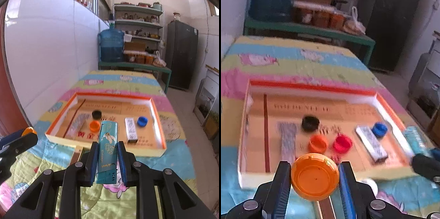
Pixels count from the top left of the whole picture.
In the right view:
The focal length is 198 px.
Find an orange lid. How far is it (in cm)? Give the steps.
Pixel: (315, 180)
Endpoints: (315, 152), (315, 201)
Size in the image = 201 - 152 = 49 px
True size: about 3.1 cm
Depth = focal length * true size / size in the image = 198 * 3.1 / 49 = 12.5 cm
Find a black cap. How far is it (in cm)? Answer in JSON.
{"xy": [310, 123], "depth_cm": 34.1}
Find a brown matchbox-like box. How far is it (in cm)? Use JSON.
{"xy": [327, 212], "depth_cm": 21.1}
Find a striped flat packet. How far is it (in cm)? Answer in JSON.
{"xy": [288, 138], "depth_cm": 28.6}
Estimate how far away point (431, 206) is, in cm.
25.8
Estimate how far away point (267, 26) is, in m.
1.015
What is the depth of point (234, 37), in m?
0.716
